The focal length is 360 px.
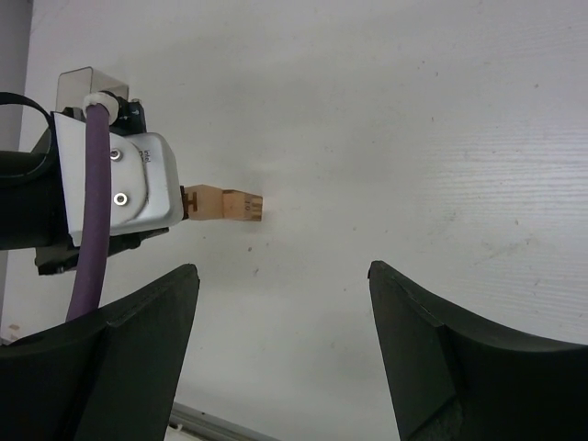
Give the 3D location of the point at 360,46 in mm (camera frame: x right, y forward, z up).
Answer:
(69, 385, 189)

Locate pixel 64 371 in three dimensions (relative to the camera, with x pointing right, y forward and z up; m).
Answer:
(-0.041, 0.064, -0.027)

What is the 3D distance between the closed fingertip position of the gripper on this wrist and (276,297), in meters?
0.268

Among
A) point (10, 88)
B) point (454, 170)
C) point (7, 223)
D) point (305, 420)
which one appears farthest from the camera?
point (10, 88)

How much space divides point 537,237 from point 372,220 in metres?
0.142

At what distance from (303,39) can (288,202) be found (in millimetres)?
190

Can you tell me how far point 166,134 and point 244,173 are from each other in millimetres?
147

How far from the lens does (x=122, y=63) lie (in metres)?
0.550

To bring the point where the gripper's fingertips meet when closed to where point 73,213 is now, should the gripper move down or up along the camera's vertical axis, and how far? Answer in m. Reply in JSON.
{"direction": "up", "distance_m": 0.023}

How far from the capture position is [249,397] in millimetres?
416

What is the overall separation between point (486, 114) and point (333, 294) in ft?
0.741

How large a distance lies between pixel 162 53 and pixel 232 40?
124 millimetres

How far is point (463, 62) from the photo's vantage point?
0.340 metres

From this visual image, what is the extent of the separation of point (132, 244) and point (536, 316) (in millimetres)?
317

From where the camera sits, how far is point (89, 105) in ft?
0.478

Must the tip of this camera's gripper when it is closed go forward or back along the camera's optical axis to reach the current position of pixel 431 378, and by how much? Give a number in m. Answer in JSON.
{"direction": "back", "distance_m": 0.066}

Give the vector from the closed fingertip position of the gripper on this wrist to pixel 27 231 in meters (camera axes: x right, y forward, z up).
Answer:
(-0.139, 0.043, 0.014)

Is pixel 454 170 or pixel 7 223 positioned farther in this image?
pixel 454 170

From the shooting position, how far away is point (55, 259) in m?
0.218

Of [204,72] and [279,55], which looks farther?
[204,72]

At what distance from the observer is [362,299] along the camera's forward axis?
1.201 feet

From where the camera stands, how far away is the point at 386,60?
0.372 meters

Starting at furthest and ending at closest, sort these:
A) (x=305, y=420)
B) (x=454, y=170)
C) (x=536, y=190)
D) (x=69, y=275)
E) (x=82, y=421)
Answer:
(x=69, y=275) > (x=305, y=420) > (x=454, y=170) > (x=536, y=190) > (x=82, y=421)

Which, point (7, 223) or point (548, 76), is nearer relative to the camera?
point (7, 223)

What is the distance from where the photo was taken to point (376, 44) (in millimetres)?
378

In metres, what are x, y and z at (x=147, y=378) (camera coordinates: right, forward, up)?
(-0.041, 0.099, -0.042)

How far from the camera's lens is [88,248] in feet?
0.401
